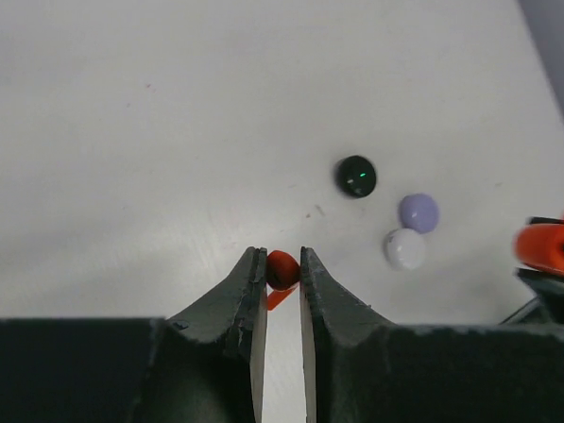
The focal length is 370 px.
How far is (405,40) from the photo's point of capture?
492 millimetres

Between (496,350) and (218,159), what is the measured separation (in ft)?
1.175

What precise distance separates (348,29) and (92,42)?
0.961 feet

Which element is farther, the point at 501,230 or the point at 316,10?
the point at 501,230

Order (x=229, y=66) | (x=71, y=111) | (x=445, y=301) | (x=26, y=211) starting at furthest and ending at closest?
(x=445, y=301) > (x=229, y=66) > (x=71, y=111) > (x=26, y=211)

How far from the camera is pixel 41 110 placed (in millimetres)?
321

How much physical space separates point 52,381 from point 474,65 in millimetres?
632

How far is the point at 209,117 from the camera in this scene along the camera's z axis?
37.6 cm

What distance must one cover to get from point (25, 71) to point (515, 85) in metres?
0.639

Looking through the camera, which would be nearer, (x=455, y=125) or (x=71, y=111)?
(x=71, y=111)

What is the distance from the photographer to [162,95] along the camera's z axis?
0.362 metres

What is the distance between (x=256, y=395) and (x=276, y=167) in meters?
0.319

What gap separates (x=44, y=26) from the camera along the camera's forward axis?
33.1cm

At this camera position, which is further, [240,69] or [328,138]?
[328,138]

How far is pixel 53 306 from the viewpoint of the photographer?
30.5 centimetres

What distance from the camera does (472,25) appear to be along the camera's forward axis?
1.798 ft

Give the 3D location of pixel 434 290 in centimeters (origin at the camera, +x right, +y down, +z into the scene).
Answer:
(18.7, 9.7, 45.4)

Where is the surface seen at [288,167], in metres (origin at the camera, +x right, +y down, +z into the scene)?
(0.007, -0.048, 0.402)

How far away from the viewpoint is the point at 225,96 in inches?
15.20

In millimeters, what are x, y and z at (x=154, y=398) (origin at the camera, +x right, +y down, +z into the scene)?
(-12, 18, 34)

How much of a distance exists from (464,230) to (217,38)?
1.264 feet

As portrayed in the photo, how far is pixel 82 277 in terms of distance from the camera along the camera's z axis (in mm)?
315

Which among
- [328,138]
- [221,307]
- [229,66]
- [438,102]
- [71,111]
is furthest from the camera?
[438,102]
